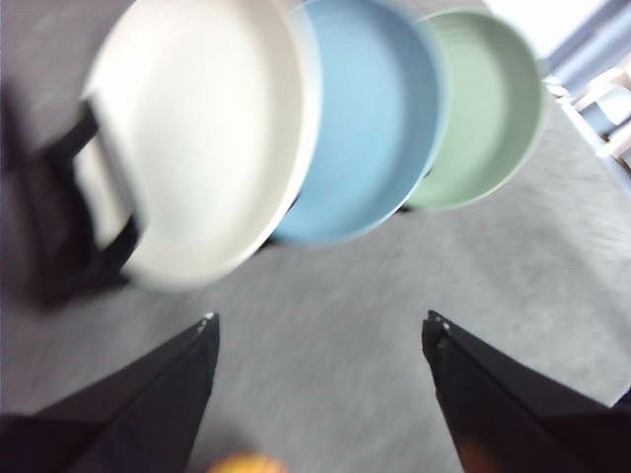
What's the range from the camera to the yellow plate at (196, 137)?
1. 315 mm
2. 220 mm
1
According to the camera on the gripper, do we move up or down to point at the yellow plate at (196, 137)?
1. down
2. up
2
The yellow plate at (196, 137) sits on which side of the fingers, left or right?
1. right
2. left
2
